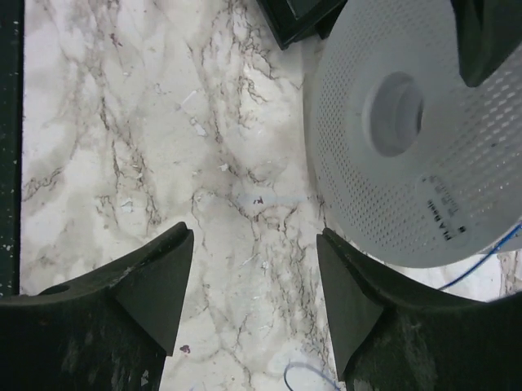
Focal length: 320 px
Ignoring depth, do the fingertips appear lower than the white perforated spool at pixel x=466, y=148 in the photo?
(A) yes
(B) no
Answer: A
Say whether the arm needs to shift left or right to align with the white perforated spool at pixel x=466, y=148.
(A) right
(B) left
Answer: A
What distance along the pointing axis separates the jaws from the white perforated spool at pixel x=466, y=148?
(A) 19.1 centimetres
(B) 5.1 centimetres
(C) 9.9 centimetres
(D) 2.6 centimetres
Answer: B
